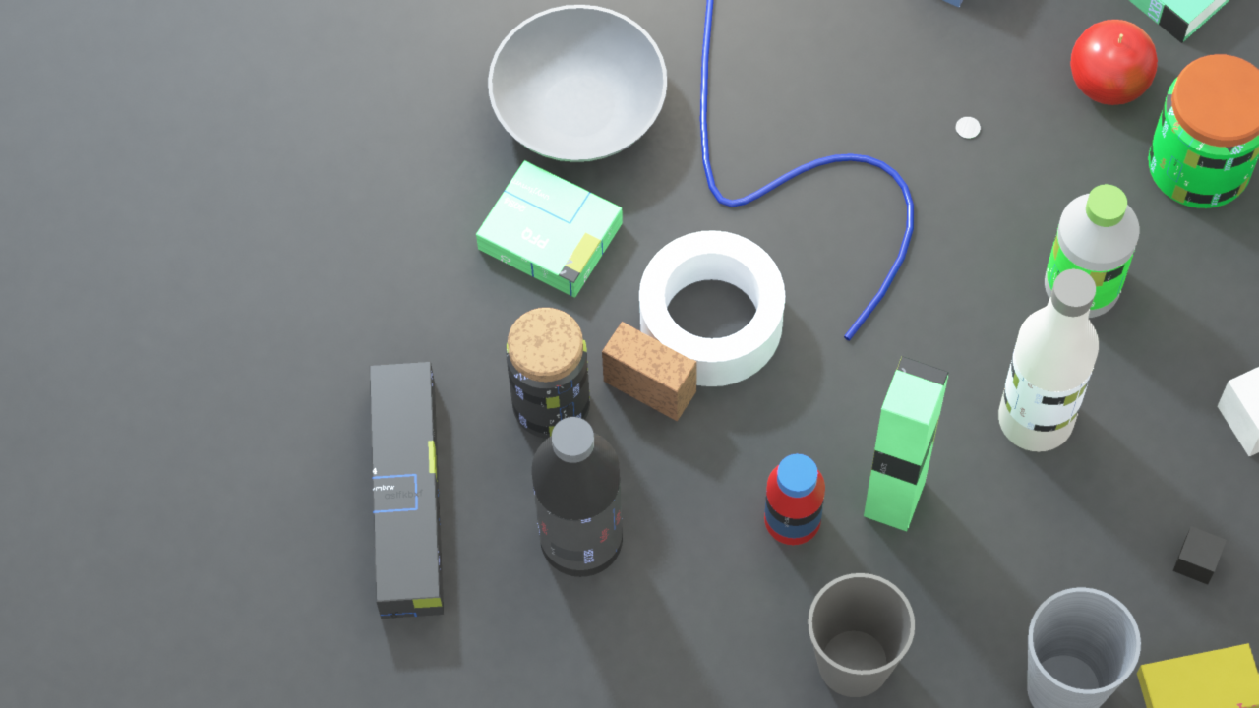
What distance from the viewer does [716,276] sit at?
224.4 centimetres

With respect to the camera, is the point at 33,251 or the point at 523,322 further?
the point at 33,251

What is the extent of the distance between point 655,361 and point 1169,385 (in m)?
0.412

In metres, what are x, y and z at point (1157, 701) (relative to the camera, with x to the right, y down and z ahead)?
(0.394, 0.260, 2.072)

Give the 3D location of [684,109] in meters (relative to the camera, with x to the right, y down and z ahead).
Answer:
(0.046, -0.204, 2.316)

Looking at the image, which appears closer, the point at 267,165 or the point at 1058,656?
the point at 1058,656

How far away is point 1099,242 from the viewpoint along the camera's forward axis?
2.131m

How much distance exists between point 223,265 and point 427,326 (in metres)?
0.177

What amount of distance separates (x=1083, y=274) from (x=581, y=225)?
1.460 feet

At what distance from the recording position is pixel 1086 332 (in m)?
2.034

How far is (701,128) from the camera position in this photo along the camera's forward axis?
7.553ft

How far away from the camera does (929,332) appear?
7.303 feet

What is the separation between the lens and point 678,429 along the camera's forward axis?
219.4 cm

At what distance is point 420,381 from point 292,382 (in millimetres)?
115

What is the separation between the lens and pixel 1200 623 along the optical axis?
2.120 metres

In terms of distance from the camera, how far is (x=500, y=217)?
2244 mm

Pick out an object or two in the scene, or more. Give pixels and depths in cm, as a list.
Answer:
- box (549, 228): 224.0 cm

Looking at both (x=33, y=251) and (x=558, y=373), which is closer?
(x=558, y=373)
